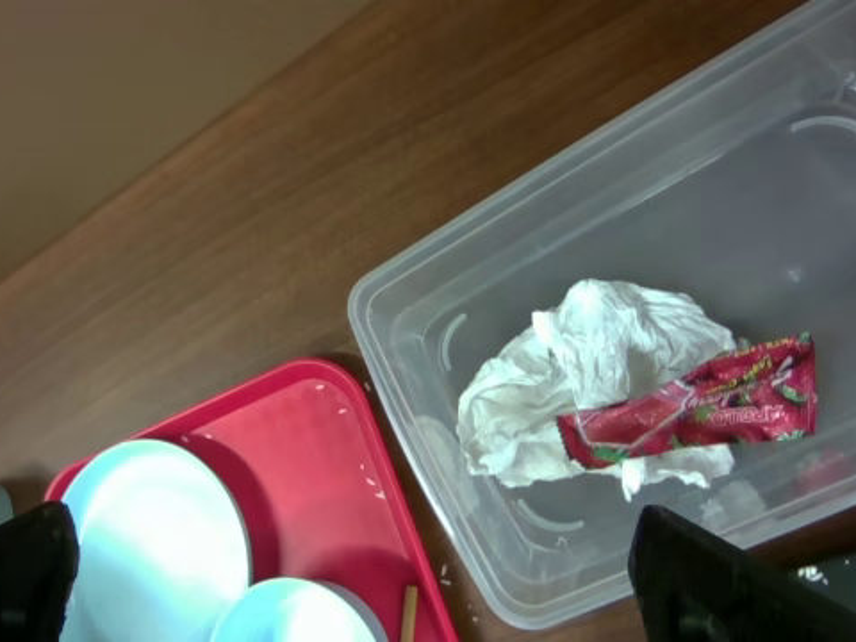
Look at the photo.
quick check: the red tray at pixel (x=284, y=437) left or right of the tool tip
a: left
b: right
a
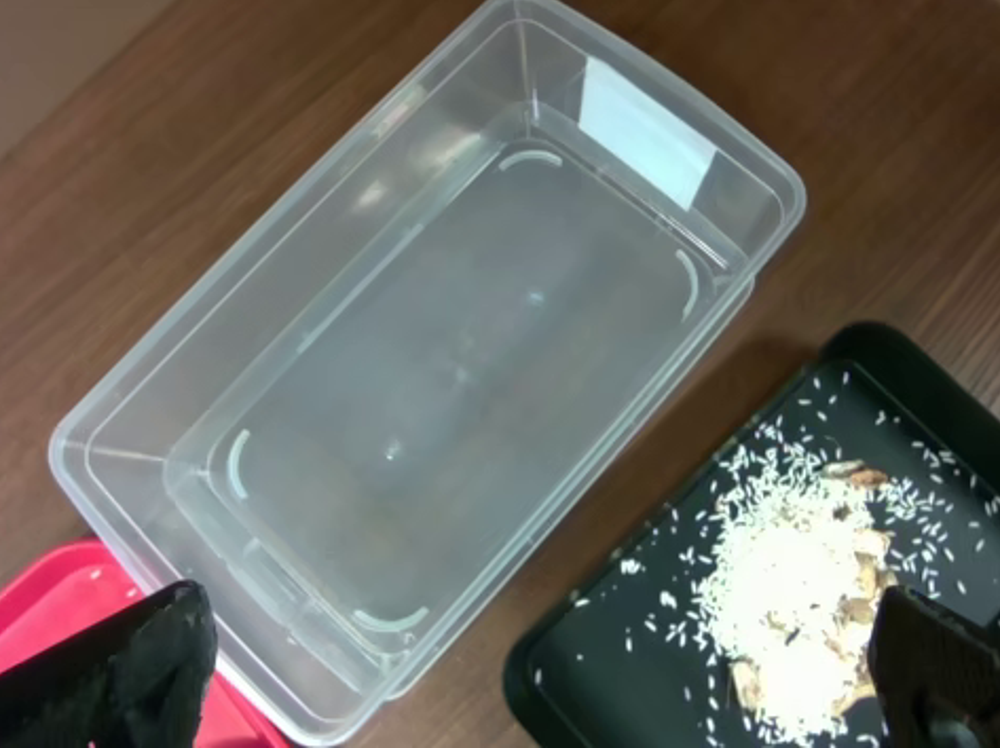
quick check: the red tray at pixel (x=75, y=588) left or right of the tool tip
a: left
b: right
a
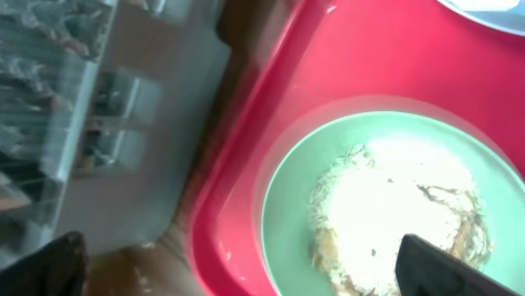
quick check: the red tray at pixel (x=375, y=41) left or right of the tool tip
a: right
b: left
a
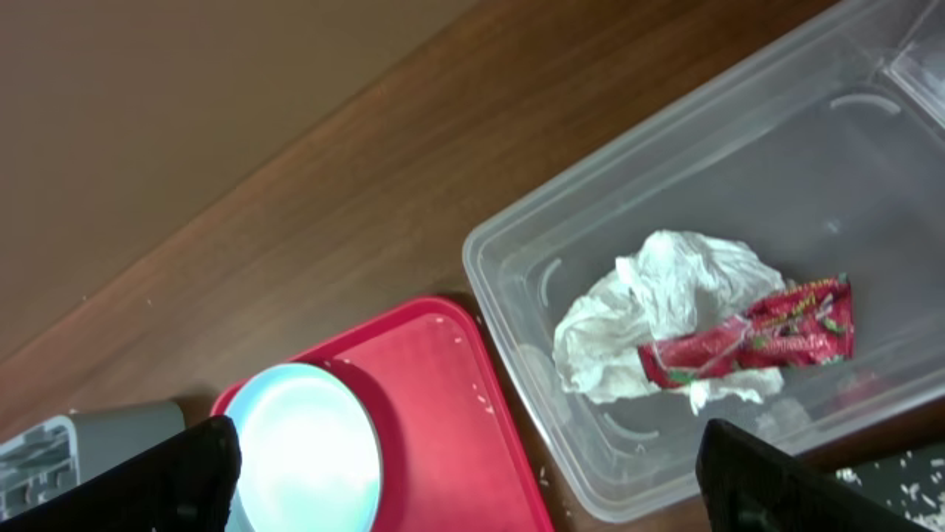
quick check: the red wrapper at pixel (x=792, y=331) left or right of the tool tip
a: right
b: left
a
